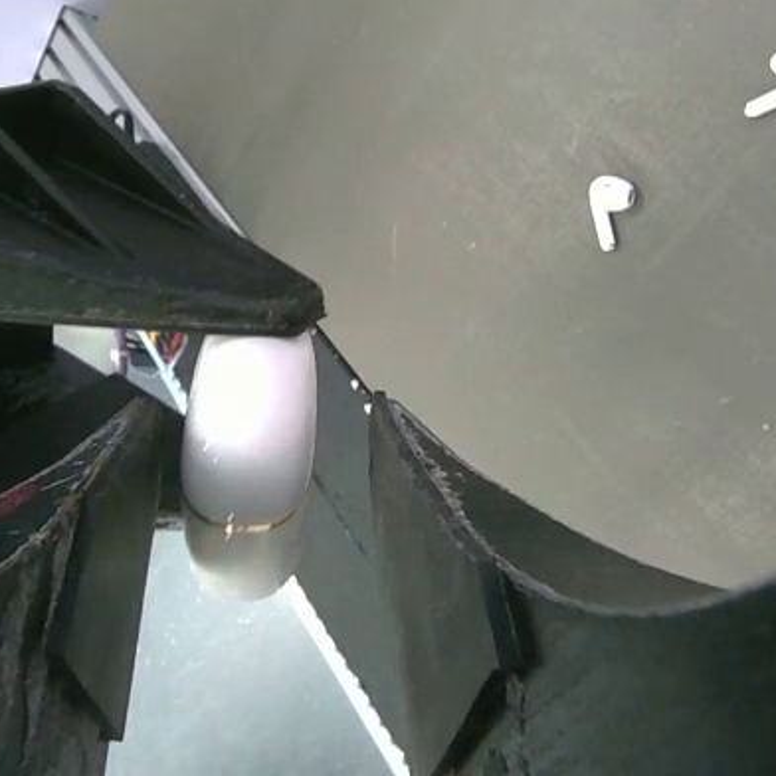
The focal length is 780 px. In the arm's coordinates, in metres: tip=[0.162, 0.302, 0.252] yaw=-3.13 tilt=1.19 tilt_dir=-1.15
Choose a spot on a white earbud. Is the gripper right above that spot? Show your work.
White earbud: pixel (612, 193)
Going straight down, the gripper lands at: (682, 416)
Error right in the picture: about -0.019 m
Error up in the picture: about 0.096 m
Picture right, in the arm's axes = (cos(yaw), sin(yaw)) = (cos(-3.13), sin(-3.13)) = (-1.000, -0.012)
Picture up, in the arm's axes = (-sin(yaw), cos(yaw)) = (0.012, -1.000)
Move = error right * picture right + error up * picture up = -0.019 * (-1.000, -0.012) + 0.096 * (0.012, -1.000) = (0.020, -0.096) m
Goal = tip + move = (0.162, 0.302) + (0.020, -0.096) = (0.182, 0.206) m
Length of the move = sqrt(0.020^2 + (-0.096)^2) = 0.098 m
Lined up (within 0.02 m)? 0.098 >= 0.02, so no
